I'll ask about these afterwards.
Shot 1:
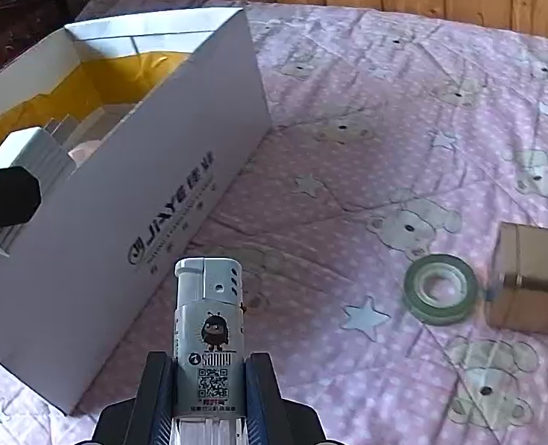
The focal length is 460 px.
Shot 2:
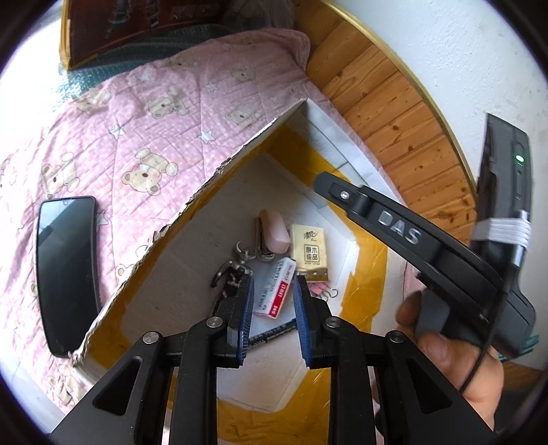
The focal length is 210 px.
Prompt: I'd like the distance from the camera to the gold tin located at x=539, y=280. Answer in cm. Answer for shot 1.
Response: 21.3 cm.

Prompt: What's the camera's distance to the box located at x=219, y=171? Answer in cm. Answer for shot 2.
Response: 12.0 cm.

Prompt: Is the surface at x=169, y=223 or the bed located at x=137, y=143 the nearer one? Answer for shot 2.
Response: The surface at x=169, y=223.

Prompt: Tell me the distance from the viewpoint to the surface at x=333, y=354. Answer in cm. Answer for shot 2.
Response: 6.5 cm.

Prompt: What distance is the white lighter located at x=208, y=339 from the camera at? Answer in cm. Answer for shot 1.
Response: 12.2 cm.

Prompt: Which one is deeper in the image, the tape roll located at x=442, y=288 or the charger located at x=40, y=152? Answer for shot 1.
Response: The tape roll.

